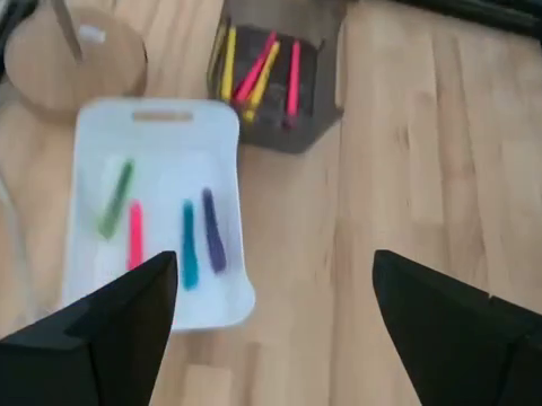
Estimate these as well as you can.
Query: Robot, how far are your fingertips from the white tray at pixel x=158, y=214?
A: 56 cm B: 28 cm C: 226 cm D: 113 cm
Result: B: 28 cm
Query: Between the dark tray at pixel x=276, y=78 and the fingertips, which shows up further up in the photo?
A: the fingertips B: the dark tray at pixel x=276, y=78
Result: B: the dark tray at pixel x=276, y=78
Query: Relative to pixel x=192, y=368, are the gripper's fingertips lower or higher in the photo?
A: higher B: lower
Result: A: higher
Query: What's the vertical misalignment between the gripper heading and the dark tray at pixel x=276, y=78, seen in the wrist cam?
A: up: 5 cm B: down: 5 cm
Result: A: up: 5 cm
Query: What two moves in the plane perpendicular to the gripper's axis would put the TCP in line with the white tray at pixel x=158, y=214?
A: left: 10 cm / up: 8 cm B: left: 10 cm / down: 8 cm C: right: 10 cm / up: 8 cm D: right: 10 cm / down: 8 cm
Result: B: left: 10 cm / down: 8 cm
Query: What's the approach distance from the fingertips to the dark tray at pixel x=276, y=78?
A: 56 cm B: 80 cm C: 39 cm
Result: C: 39 cm
